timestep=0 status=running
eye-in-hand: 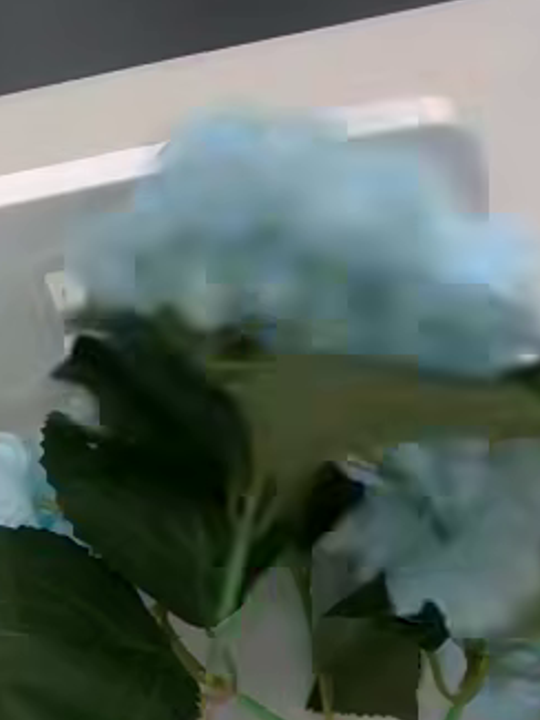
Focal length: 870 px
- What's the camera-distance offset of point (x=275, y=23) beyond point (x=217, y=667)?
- Around 131.5 centimeters
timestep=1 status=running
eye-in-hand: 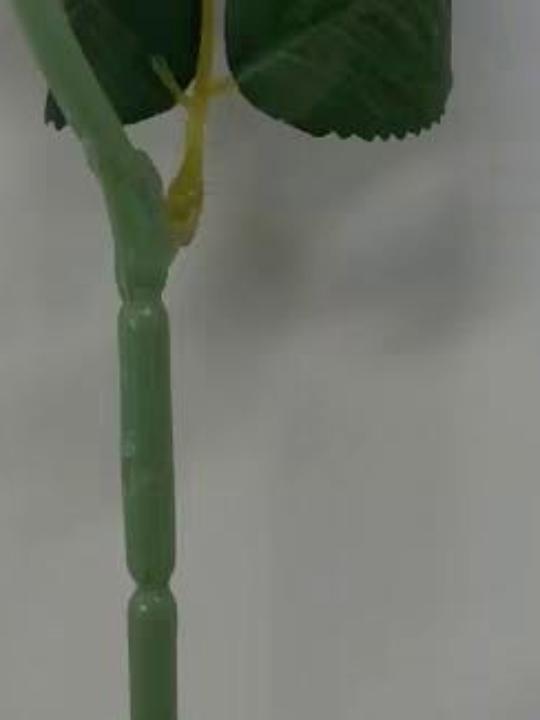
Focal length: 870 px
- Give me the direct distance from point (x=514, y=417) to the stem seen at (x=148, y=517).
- Around 6.7 centimeters
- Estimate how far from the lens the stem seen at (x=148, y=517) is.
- Around 15.1 centimeters
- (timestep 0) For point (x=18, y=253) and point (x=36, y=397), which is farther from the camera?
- Point (x=36, y=397)
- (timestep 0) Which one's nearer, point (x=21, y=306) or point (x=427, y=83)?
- Point (x=21, y=306)
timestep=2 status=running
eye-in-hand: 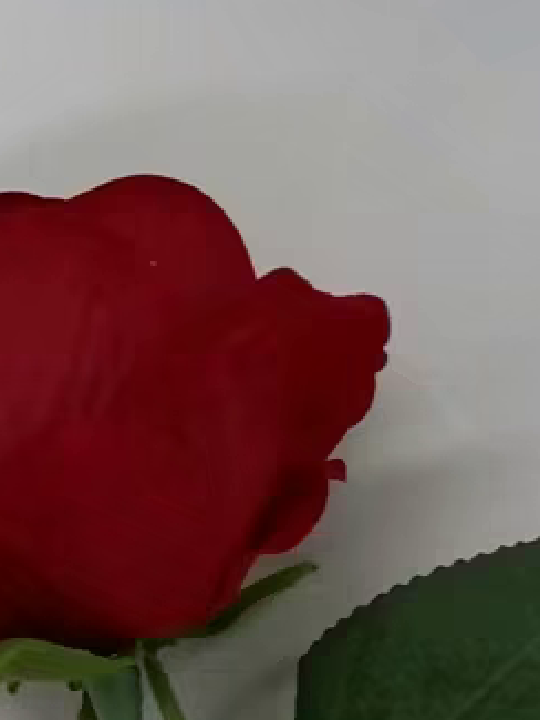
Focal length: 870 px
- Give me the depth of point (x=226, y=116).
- Around 17.5 centimeters
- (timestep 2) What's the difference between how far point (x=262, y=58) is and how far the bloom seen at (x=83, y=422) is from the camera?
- Around 8.1 centimeters
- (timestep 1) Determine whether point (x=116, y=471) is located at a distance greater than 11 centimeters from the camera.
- Yes
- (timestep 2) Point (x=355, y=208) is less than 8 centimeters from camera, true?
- No
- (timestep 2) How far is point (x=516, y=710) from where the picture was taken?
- Around 11.7 centimeters
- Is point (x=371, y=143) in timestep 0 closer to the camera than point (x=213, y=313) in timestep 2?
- No
